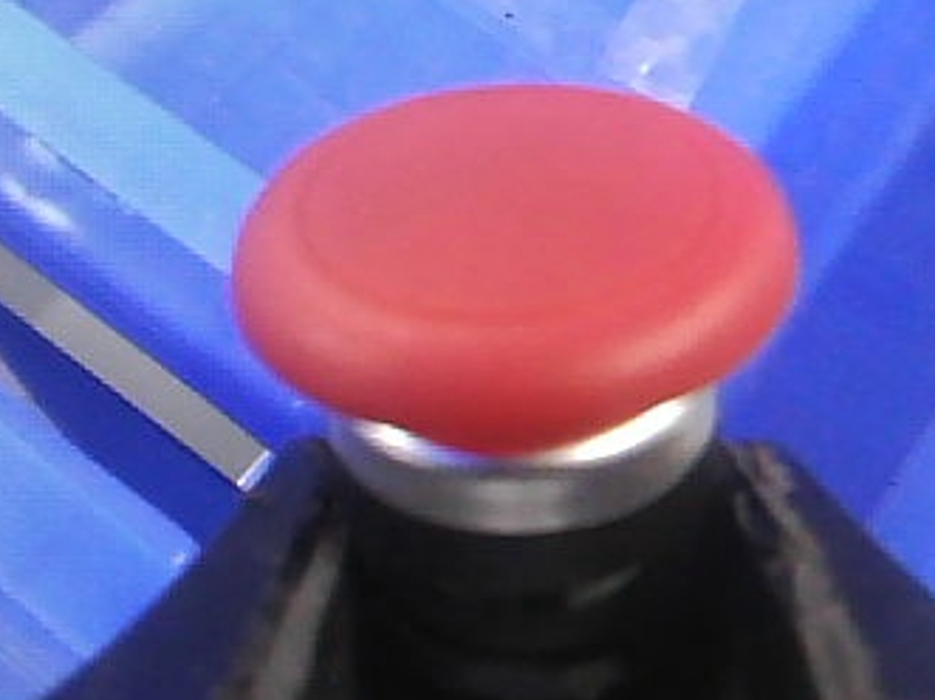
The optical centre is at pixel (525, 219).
[request] Estimate the offset from the camera to the red button in mm, expressed along x right, y up, z backward.
[reply] (0, -3, -91)
